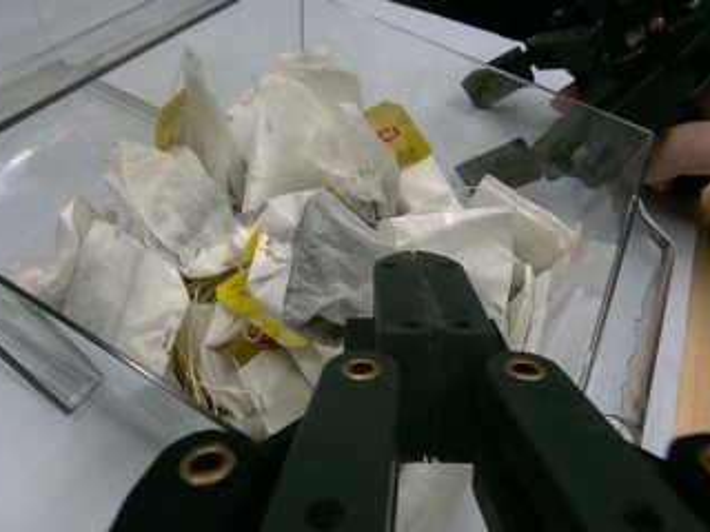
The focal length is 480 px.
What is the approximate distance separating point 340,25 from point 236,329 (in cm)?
12.5

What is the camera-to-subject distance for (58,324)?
0.096m

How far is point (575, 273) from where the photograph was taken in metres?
0.165

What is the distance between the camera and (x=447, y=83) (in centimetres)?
18.1

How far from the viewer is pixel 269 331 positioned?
0.449 feet

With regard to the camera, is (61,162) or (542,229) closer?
(542,229)

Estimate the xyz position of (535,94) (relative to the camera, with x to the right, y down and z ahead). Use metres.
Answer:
(0.064, -0.060, 0.167)

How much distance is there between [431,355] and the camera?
0.081 meters

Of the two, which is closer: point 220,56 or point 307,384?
point 307,384

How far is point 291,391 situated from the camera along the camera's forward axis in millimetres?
135

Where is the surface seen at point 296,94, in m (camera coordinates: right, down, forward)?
(-0.023, -0.066, 0.186)

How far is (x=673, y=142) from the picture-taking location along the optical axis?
0.220 m

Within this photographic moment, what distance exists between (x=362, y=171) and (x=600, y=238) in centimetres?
8.6

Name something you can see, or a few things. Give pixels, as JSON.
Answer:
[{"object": "tea bags", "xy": [282, 209]}]

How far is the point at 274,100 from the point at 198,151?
34 millimetres

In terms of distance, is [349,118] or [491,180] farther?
[491,180]

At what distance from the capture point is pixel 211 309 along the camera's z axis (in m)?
0.144

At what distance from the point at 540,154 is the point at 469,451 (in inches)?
5.35
